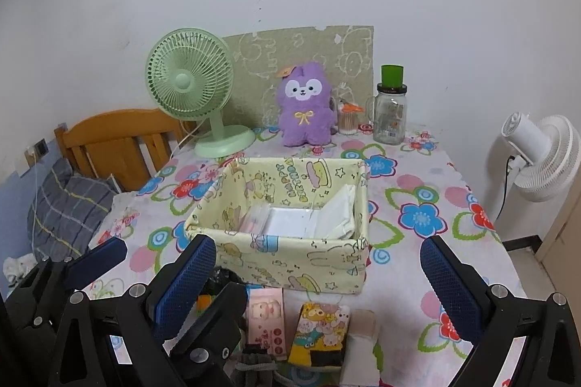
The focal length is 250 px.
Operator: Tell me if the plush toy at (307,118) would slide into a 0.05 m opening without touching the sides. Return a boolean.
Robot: false
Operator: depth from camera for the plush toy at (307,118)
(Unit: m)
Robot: about 0.586 m
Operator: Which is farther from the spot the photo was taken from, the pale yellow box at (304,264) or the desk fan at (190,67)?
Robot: the desk fan
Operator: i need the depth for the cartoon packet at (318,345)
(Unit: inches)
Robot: about 7.7 in
